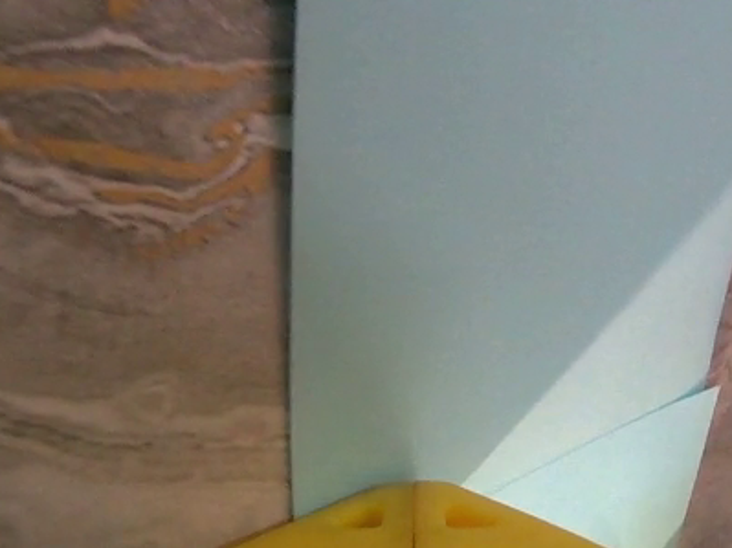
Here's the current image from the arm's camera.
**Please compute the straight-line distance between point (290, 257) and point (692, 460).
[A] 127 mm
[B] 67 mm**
[A] 127 mm

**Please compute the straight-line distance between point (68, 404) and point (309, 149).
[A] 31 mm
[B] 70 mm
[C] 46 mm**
[A] 31 mm

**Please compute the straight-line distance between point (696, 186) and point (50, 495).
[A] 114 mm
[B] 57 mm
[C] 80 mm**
[A] 114 mm

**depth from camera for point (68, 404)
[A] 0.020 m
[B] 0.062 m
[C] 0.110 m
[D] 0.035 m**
[B] 0.062 m

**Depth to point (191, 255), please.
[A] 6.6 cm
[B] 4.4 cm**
[A] 6.6 cm

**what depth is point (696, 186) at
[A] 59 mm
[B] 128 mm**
[B] 128 mm

